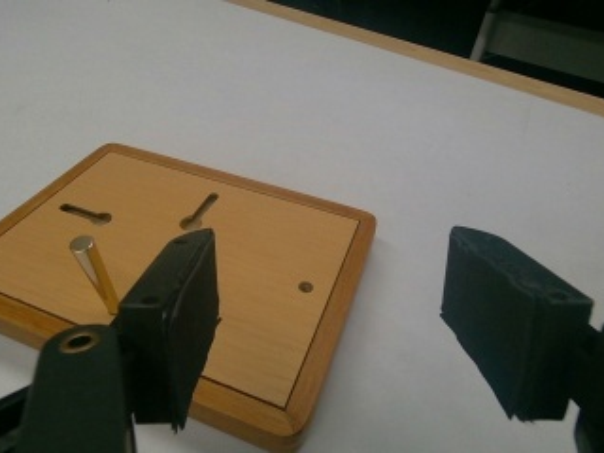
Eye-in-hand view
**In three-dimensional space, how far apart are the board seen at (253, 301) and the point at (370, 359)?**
6.0 centimetres

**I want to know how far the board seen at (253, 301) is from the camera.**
19.3 centimetres

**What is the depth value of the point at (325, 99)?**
35.4 centimetres

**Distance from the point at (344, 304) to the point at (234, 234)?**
6.8 centimetres

